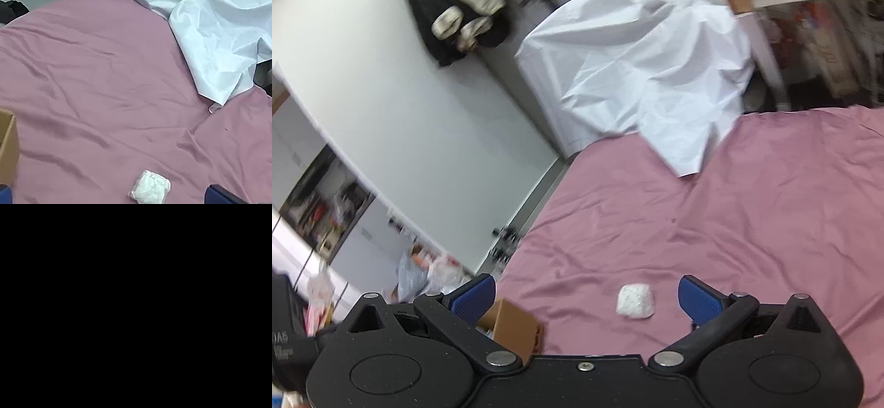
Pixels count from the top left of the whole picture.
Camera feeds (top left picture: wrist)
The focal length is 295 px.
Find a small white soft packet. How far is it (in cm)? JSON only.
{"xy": [149, 190], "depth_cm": 34.3}
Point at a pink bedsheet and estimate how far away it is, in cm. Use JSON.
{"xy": [97, 99], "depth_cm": 44.5}
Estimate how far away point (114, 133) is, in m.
0.41
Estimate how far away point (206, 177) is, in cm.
41.4
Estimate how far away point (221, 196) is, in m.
0.12
